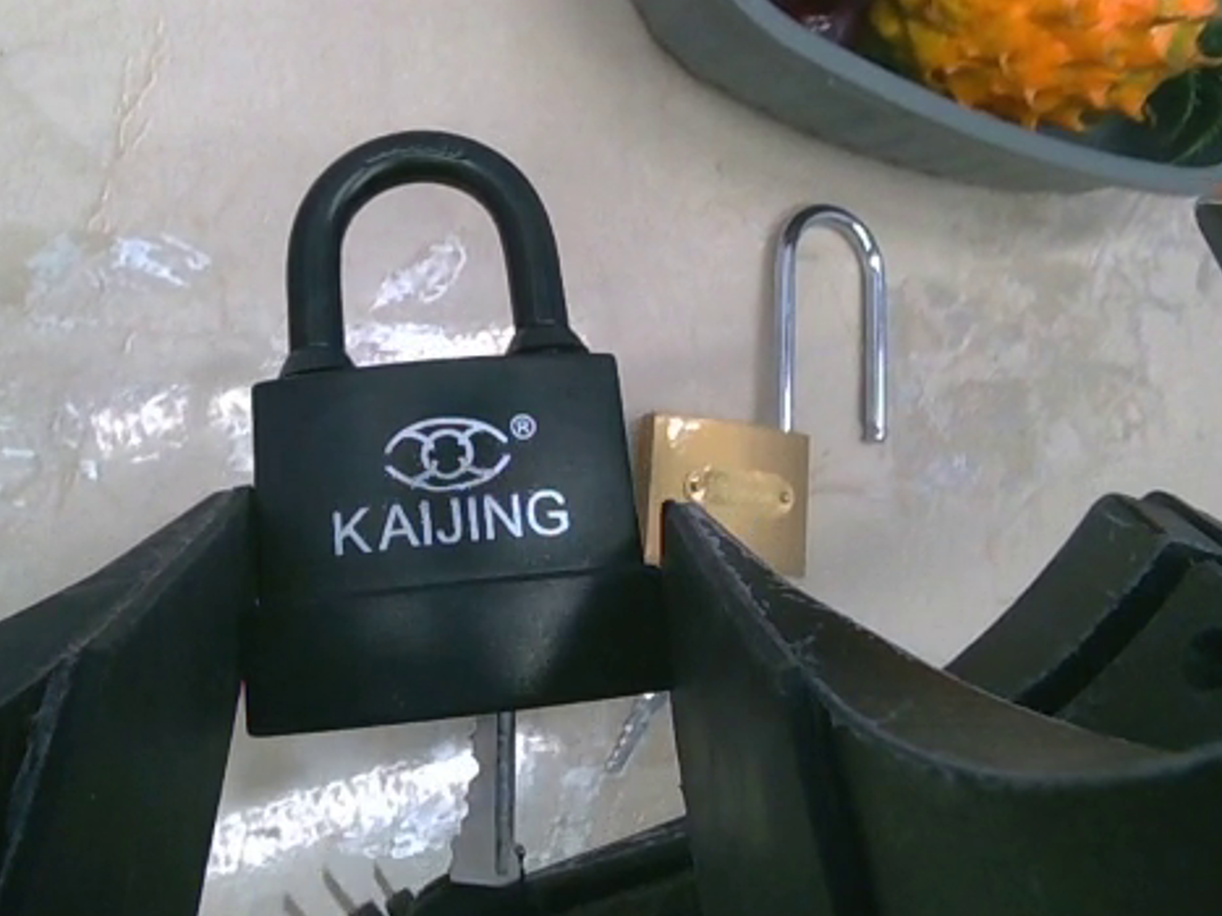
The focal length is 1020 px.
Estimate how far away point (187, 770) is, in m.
0.115
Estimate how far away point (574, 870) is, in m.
0.152
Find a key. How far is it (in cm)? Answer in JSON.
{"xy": [488, 857], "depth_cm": 14.9}
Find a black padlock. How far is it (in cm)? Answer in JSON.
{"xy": [453, 569], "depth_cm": 13.3}
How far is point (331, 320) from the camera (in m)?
0.149
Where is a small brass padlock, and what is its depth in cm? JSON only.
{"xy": [744, 475], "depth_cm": 31.1}
